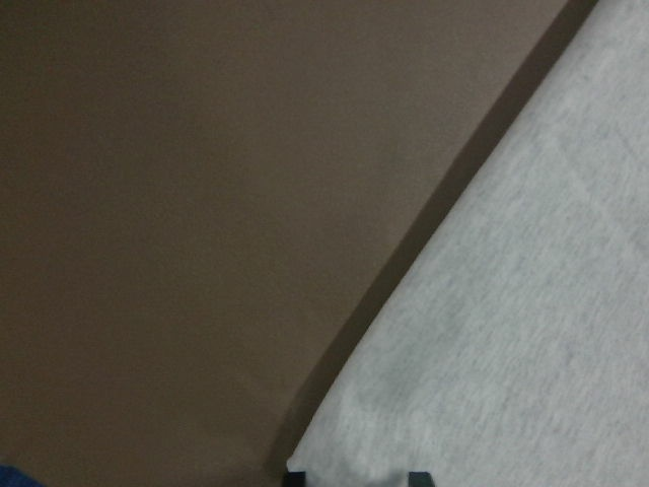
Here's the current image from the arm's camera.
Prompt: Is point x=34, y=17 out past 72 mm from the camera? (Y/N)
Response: Y

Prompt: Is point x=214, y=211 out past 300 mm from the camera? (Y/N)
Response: N

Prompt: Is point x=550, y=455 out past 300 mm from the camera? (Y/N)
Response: N

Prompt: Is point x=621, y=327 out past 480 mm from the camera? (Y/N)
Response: N

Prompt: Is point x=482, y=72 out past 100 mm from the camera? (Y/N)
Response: Y

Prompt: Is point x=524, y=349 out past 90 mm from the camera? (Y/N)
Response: Y

